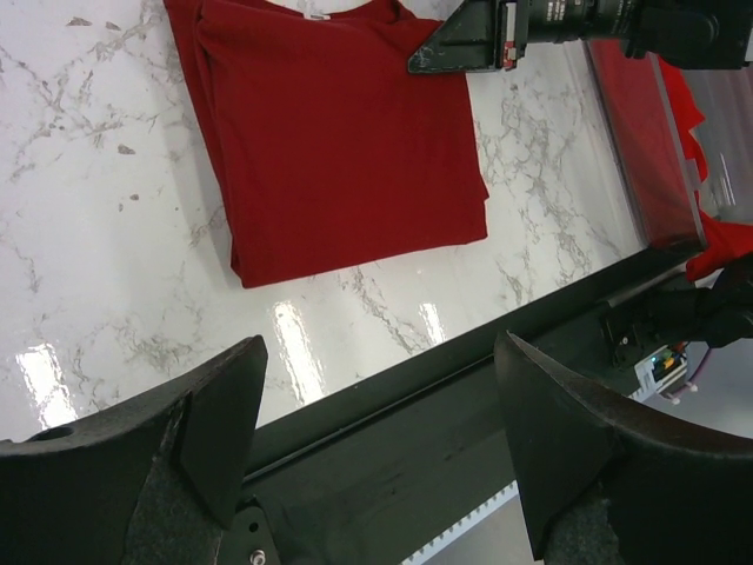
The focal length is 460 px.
### What lateral correction lines the TCP up with the crimson cloth located at <344, 155>?
left by 3 cm

### Tell me whether the jaws would still fall short of the crimson cloth located at <344, 155> once pushed 10 cm along their axis. Answer yes or no.
yes

